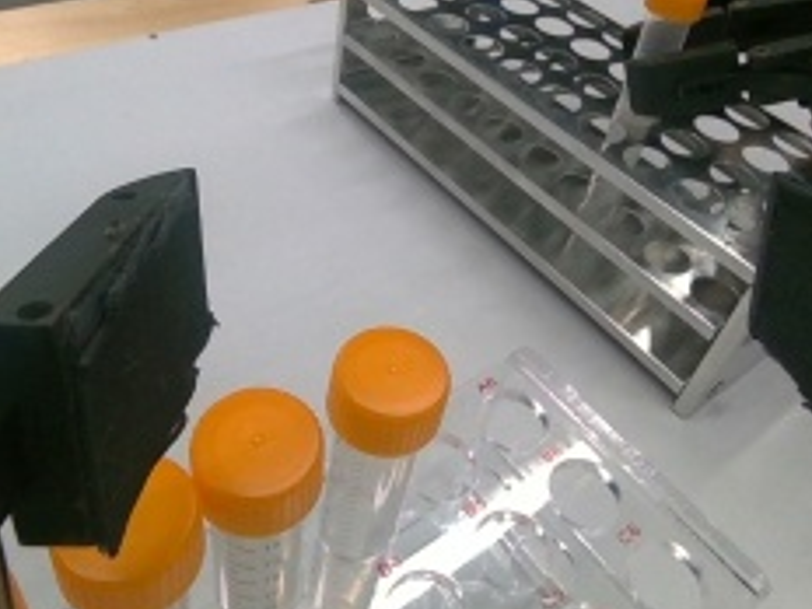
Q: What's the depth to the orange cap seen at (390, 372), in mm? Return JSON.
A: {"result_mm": 130}
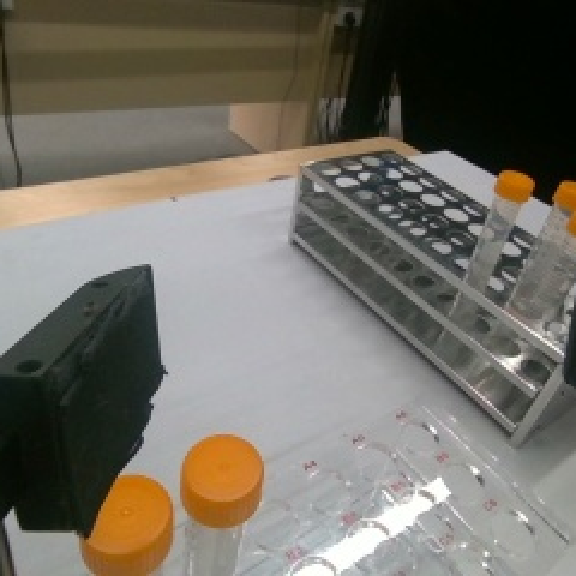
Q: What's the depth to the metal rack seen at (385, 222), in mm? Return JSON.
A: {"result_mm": 358}
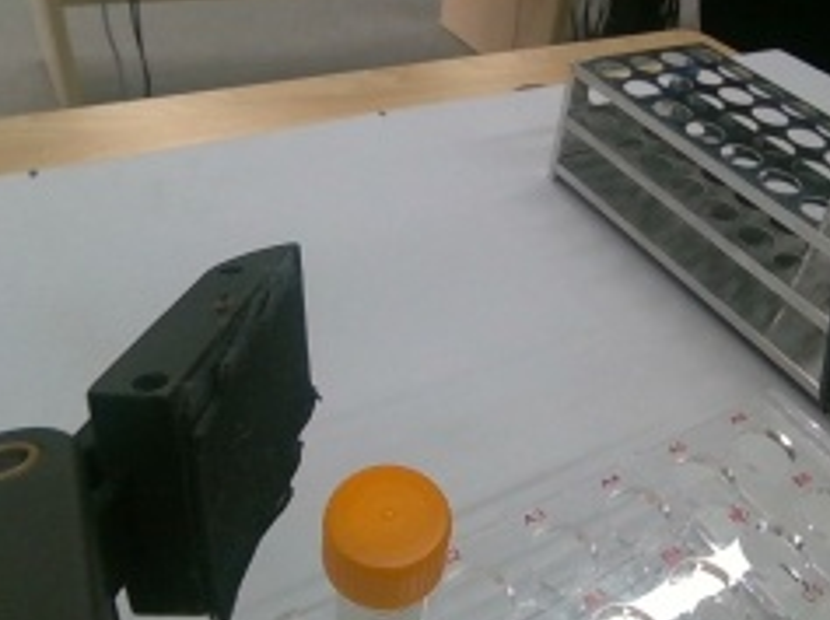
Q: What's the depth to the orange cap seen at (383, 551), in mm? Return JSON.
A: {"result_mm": 117}
